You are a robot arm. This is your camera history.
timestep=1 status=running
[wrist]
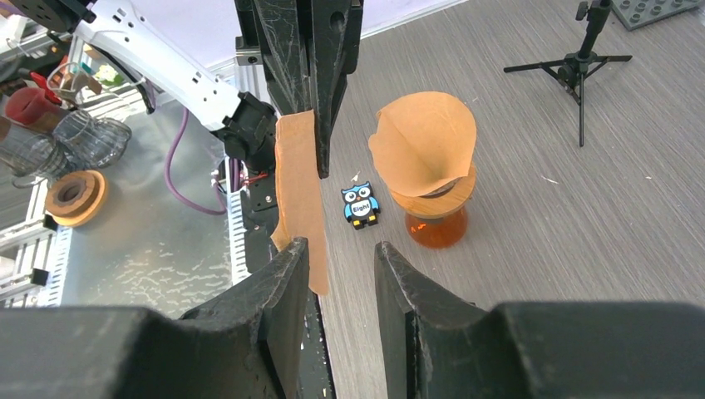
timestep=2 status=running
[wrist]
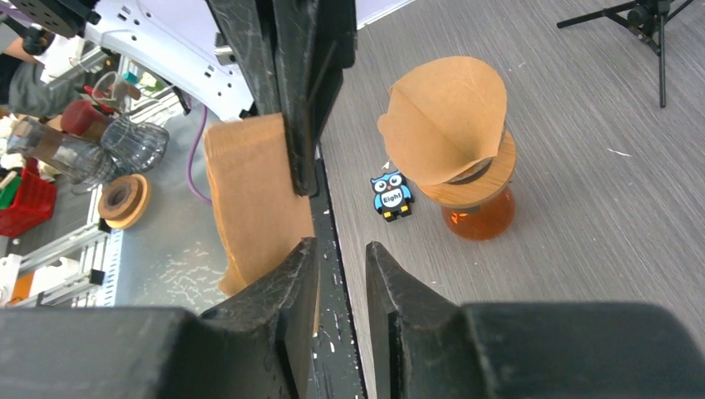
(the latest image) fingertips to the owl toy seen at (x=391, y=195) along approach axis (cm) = 25
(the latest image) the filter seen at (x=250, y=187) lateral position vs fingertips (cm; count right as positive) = -3
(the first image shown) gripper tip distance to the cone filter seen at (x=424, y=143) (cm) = 28
